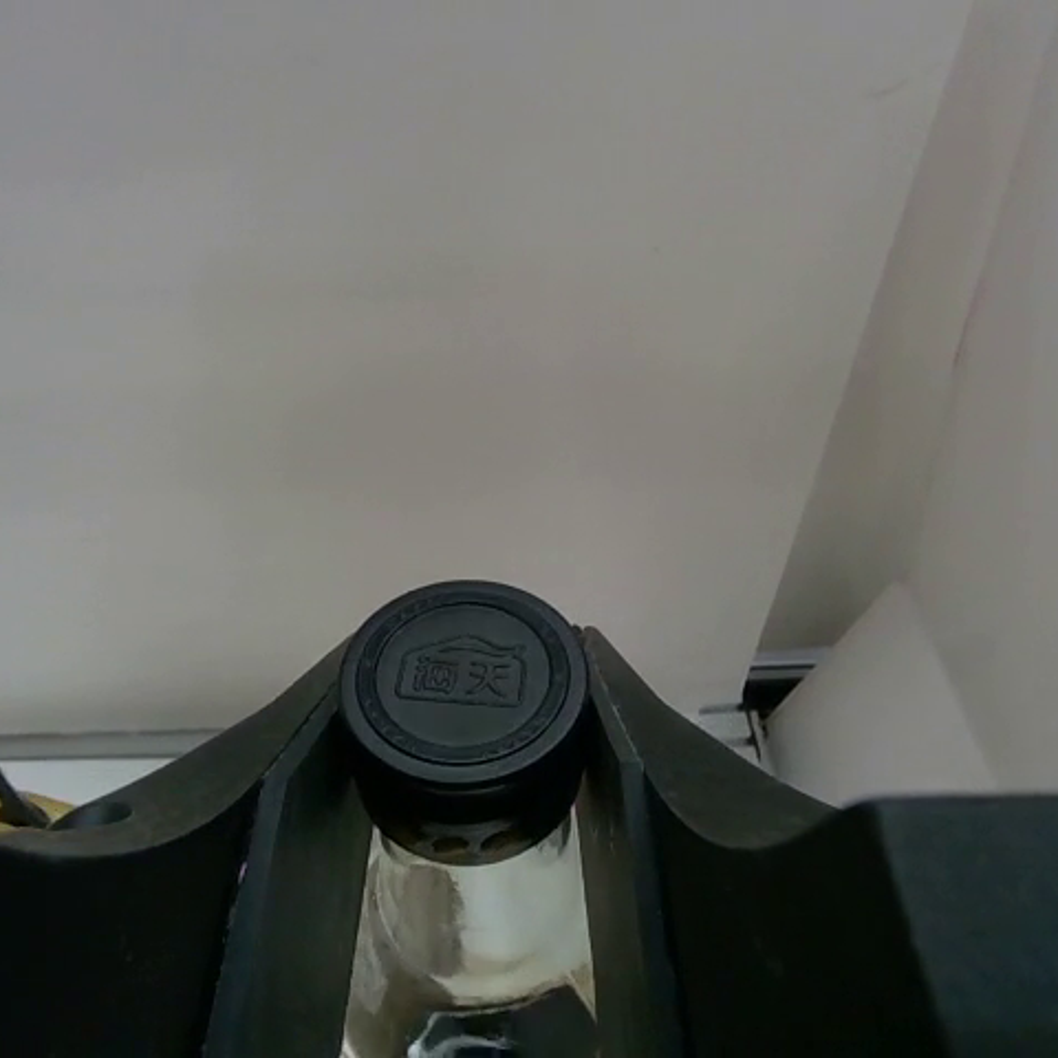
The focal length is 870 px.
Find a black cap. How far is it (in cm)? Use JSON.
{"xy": [463, 684], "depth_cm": 10.8}
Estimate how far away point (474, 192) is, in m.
0.373
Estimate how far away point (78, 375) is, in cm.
42.6
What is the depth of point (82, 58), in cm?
32.8
